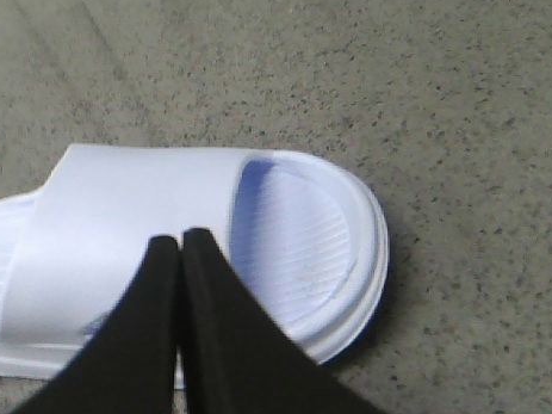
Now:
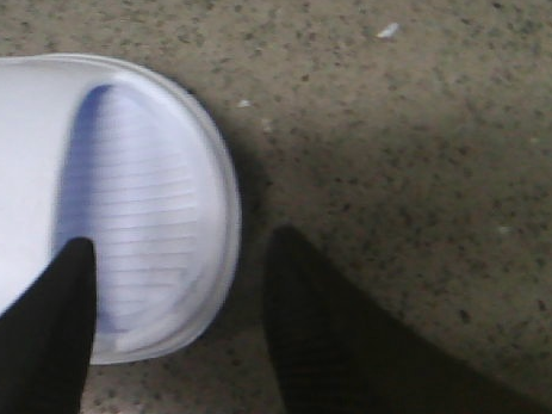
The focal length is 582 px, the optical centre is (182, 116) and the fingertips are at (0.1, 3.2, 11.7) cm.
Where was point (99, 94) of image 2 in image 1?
[262, 174]
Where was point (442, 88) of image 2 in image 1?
out of view
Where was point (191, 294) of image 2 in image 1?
[346, 283]
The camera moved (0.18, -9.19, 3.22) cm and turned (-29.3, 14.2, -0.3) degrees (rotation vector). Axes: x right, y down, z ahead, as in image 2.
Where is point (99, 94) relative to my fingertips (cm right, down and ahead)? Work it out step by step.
Match in image 1: (262, 174)
Lens distortion: small
Corrected for the turn = (262, 174) rotated by (29.3, -14.2, 0.3) degrees = (115, -140)
Parallax in y = -140 - 94 = -234 px
Pixels from centre = -140 - 116 = -256 px
Depth = (focal length × move down - pixels from centre × move ahead) / parallax = (582 × (-9.19) - (-256) × 3.22) / (-234) = (-5348.58 - (-824.32)) / (-234) = -4524.26 / (-234) = 19.3 cm
Right of the camera = (x - centre x) × depth / focal length = (99 - 182) × 19.3 / 582 = -2.8 cm
Down from the camera = (y - centre y) × depth / focal length = (94 - 116) × 19.3 / 582 = -0.7 cm
Offset = (right, down, depth) - fingertips = (-2.8, -0.7, 19.3) - (0.1, 3.2, 11.7) = (-2.9, -3.9, 7.6) cm
Would closing now pinch that exact spot? no
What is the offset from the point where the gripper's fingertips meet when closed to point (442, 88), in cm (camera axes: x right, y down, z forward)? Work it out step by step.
Match in image 1: out of view, so can't triangulate
Depth ≈ 19.1 cm
Right of the camera = (x - centre x) × depth / focal length = (442 - 182) × 19.1 / 582 = 8.5 cm
Down from the camera = (y - centre y) × depth / focal length = (88 - 116) × 19.1 / 582 = -0.9 cm
Offset = (right, down, depth) - fingertips = (8.5, -0.9, 19.1) - (0.1, 3.2, 11.7) = (8.4, -4.1, 7.4) cm
Would closing now pinch that exact spot? no
